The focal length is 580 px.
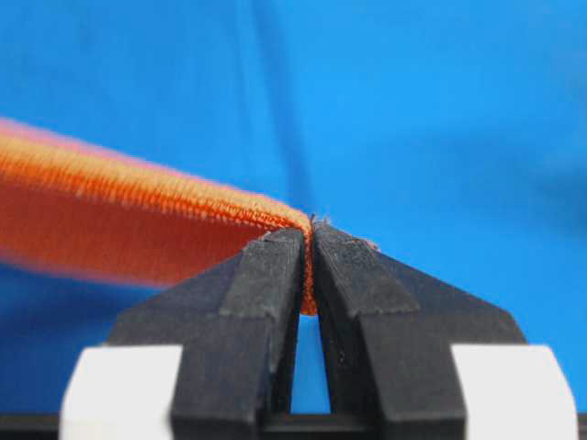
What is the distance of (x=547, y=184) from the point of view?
356 mm

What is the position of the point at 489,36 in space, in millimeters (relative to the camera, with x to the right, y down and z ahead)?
(131, -123, 392)

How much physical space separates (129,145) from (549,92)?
0.883 feet

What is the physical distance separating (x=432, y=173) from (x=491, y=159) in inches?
1.51

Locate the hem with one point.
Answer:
[309,248]

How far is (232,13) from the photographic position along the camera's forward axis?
0.390 metres

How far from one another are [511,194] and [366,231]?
9.2 cm

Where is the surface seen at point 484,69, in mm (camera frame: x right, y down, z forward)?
(125, -99, 383)

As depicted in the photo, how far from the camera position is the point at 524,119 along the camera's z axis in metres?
0.371

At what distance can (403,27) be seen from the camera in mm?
392

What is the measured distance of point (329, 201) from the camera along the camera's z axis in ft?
1.138

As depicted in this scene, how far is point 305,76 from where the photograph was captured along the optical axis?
1.232ft

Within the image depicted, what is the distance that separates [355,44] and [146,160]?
157 millimetres

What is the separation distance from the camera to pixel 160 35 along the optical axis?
38.1cm

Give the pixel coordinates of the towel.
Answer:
(129, 220)

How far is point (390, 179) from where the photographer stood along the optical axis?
354 millimetres
